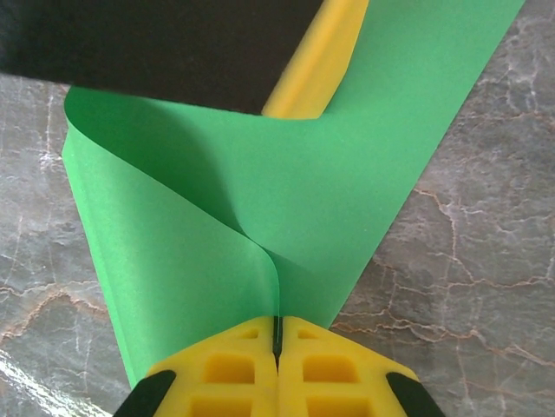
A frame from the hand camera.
the surface at column 479, row 314 range from camera: 3.4 in
the surface at column 457, row 333 depth (from camera): 3.5 in
depth at the surface at column 300, row 228: 3.5 in
range the surface at column 148, row 348 to the surface at column 128, row 182: 1.8 in
the surface at column 78, row 202 depth from viewpoint: 4.0 in
camera depth of the surface at column 423, row 98: 3.3 in
